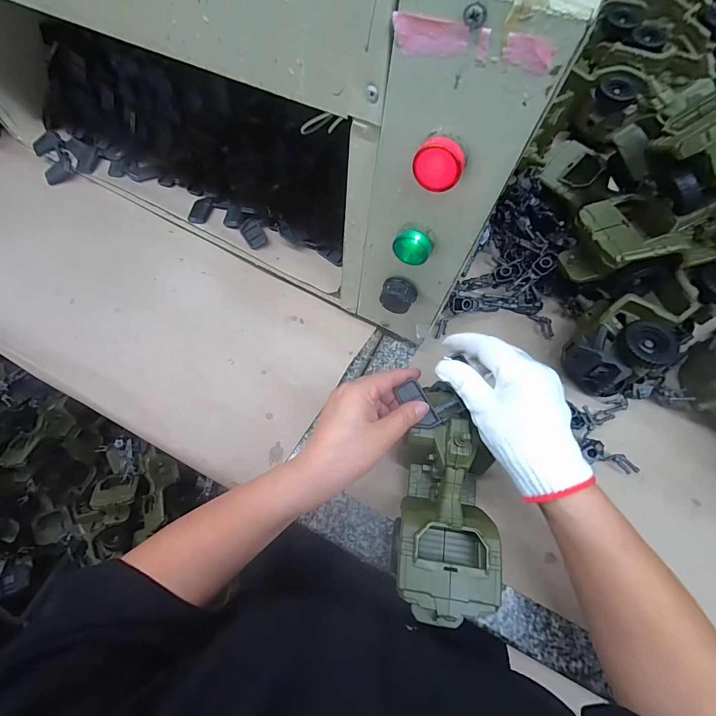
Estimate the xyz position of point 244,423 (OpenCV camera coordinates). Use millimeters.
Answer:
(-122, 71, 385)

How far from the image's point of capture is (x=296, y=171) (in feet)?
1.540

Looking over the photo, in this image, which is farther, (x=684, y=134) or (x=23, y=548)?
(x=23, y=548)

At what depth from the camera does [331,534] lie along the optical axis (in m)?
0.351

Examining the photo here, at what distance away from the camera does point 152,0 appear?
233 millimetres

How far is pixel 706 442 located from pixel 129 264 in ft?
2.220

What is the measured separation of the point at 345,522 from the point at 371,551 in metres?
0.035

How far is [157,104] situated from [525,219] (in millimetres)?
498

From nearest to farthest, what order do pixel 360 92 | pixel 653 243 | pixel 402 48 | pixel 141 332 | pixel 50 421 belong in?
pixel 402 48
pixel 360 92
pixel 653 243
pixel 141 332
pixel 50 421

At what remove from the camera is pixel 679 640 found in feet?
0.768

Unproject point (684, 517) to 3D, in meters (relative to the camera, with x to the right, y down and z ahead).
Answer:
(0.305, 0.151, 0.361)

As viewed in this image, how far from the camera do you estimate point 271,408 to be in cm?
39.3

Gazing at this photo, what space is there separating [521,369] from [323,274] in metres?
0.236

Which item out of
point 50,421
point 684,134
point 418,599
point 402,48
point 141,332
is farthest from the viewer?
point 50,421

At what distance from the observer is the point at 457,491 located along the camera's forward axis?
30.6cm

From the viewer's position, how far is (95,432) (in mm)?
772

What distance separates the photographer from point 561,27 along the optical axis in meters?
0.158

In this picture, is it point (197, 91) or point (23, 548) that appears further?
point (23, 548)

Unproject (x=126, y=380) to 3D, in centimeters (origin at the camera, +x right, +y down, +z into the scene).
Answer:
(-26.2, 2.6, 40.3)

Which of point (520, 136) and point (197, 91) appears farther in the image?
point (197, 91)

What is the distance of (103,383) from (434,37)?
42.8 cm

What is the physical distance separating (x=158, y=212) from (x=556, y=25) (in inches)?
18.47

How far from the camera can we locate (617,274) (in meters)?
0.372
